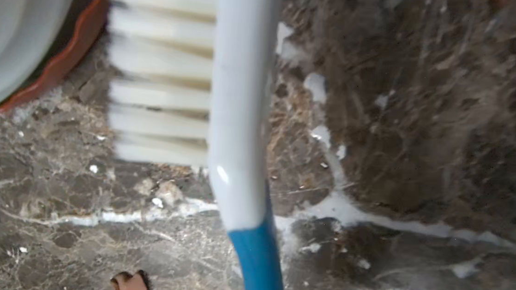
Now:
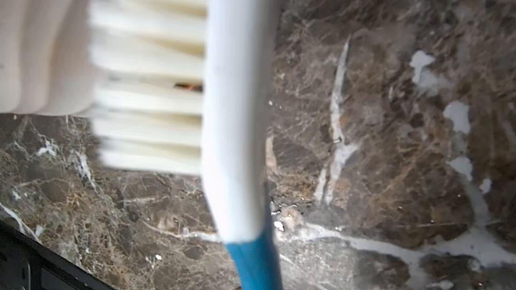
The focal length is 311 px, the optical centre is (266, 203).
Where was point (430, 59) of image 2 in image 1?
[290, 31]
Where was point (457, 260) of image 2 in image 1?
[322, 223]
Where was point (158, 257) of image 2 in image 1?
[22, 250]
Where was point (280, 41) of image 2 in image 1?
hidden
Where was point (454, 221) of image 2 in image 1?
[318, 186]
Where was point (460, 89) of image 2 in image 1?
[316, 61]
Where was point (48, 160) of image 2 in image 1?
out of view
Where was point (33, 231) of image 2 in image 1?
out of view
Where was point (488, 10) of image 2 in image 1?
out of view
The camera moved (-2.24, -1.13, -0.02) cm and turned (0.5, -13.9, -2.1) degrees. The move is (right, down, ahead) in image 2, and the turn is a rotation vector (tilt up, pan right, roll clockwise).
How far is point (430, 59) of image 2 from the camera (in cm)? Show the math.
In image 1: (290, 31)
Lens distortion: small, but non-square pixels can throw off triangulation
Estimated depth ~ 12.6 cm
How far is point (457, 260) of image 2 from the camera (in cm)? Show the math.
In image 1: (322, 223)
Lens distortion: small
With the camera's turn undone = (322, 223) rotated by (-0.5, 13.9, 2.1) degrees = (404, 231)
Disparity in x = 404 - 457 = -53 px
Pixels from centre = 404 - 266 = 138 px
Depth = (focal length * move right - pixels from centre * move ahead) / disparity = (311 * (-2.24) - 138 * (-0.02)) / (-53) = (-696.64 - (-2.76)) / (-53) = -693.88 / (-53) = 13.1 cm
